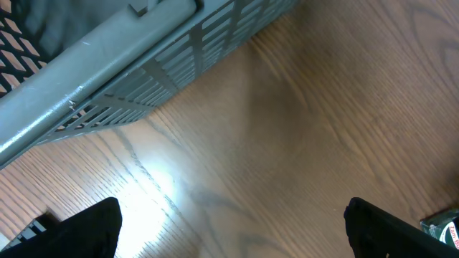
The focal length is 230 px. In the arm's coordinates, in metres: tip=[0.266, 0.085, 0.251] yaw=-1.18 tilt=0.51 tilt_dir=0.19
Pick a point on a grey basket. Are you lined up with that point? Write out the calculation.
Grey basket: at (125, 67)
Where the gripper would land: (210, 158)
Offset right in the image ~ -0.053 m
Offset up in the image ~ 0.066 m
Image right, in the arm's axes = (cos(yaw), sin(yaw)) = (cos(-1.18), sin(-1.18)) = (0.381, -0.925)
Image up, in the arm's axes = (-sin(yaw), cos(yaw)) = (0.925, 0.381)
Move = offset right * image right + offset up * image up = -0.053 * (0.381, -0.925) + 0.066 * (0.925, 0.381) = (0.041, 0.074) m
Target = tip + move = (0.266, 0.085) + (0.041, 0.074) = (0.307, 0.159) m
Length of the move = sqrt(0.041**2 + 0.074**2) = 0.085 m
Lined up (within 0.02 m)? 0.085 >= 0.02, so no
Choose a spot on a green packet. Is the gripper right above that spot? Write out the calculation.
Green packet: at (439, 226)
Where the gripper would land: (210, 158)
Offset right in the image ~ 0.360 m
Offset up in the image ~ -0.103 m
Image right, in the arm's axes = (cos(yaw), sin(yaw)) = (cos(-1.18), sin(-1.18)) = (0.381, -0.925)
Image up, in the arm's axes = (-sin(yaw), cos(yaw)) = (0.925, 0.381)
Move = offset right * image right + offset up * image up = 0.360 * (0.381, -0.925) + (-0.103) * (0.925, 0.381) = (0.042, -0.372) m
Target = tip + move = (0.266, 0.085) + (0.042, -0.372) = (0.308, -0.287) m
Length of the move = sqrt(0.042**2 + (-0.372)**2) = 0.374 m
Lined up (within 0.02 m)? 0.374 >= 0.02, so no
